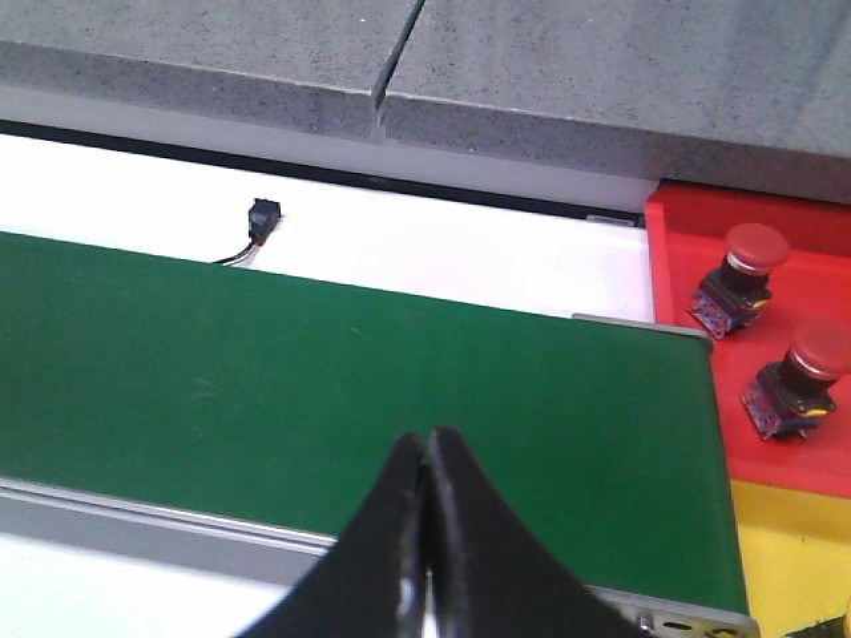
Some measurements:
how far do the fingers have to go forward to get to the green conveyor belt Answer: Approx. 20.1 centimetres
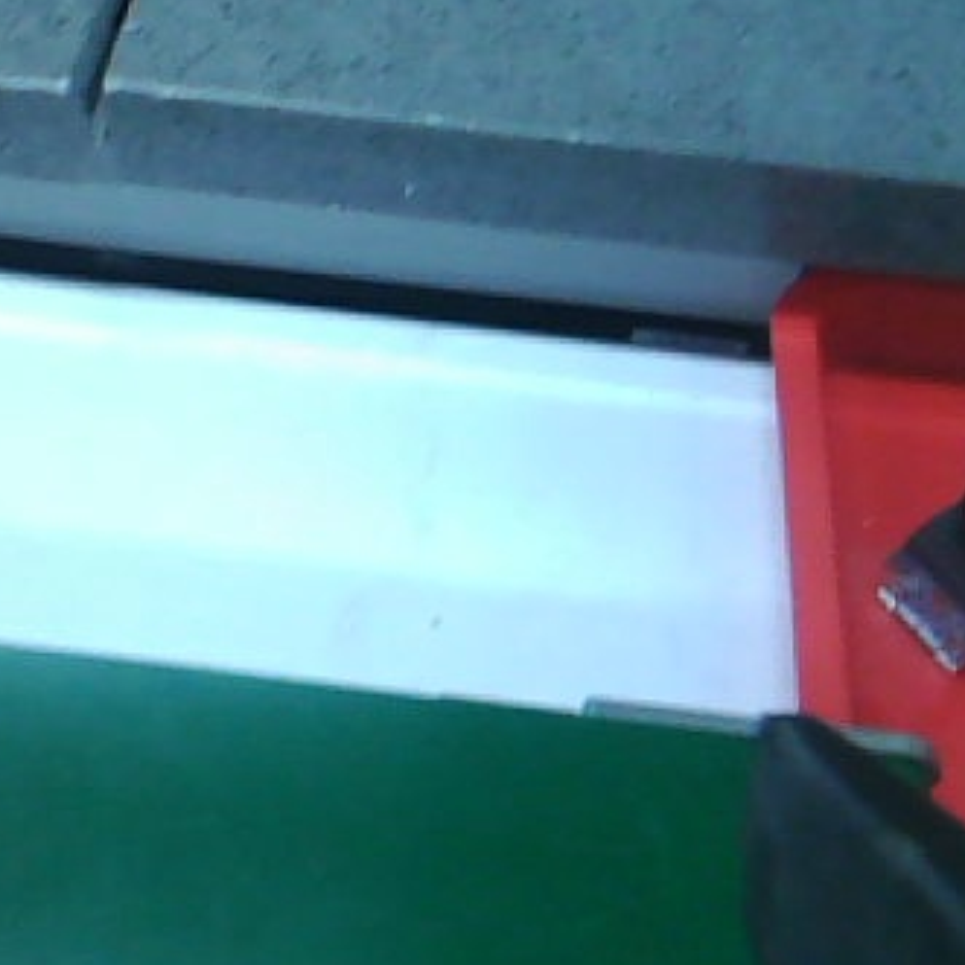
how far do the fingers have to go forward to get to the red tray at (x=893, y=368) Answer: Approx. 34.7 centimetres
